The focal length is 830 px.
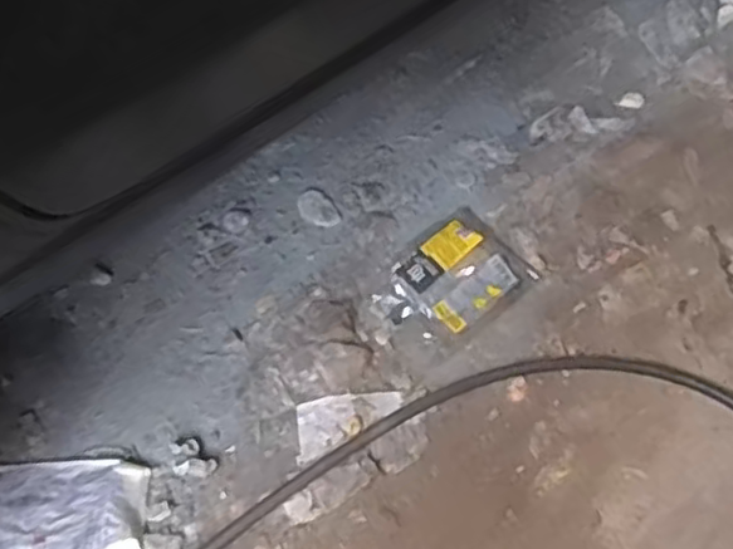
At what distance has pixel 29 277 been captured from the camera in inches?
34.98

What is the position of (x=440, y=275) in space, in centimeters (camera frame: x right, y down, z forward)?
(7.9, 0.2, 87.3)

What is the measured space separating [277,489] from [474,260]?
1.021 ft

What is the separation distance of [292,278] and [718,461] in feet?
1.55

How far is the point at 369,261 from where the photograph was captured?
904 mm

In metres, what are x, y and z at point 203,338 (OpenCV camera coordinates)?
(-0.170, 0.068, 0.869)

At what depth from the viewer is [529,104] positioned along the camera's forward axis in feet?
3.23

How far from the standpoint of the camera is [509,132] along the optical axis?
0.97m

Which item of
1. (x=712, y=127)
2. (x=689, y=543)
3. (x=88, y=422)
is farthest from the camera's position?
(x=712, y=127)

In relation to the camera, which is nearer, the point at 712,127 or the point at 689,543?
the point at 689,543

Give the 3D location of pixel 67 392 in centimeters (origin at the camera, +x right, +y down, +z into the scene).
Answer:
(-30.2, 12.0, 84.7)

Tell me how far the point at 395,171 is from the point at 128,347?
0.35 m

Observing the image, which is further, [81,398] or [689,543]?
[81,398]

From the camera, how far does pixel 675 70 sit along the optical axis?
1.01 m

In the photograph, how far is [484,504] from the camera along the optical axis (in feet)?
2.58

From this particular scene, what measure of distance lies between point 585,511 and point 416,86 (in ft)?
1.74

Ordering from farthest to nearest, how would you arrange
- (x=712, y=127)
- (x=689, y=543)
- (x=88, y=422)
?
(x=712, y=127) → (x=88, y=422) → (x=689, y=543)

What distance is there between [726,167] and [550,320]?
288 mm

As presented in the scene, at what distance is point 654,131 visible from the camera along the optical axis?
3.173 feet

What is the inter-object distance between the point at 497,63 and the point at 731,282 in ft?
1.24

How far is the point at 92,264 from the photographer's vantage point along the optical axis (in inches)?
35.52

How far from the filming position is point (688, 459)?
31.06 inches

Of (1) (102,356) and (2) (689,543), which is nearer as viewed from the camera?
(2) (689,543)
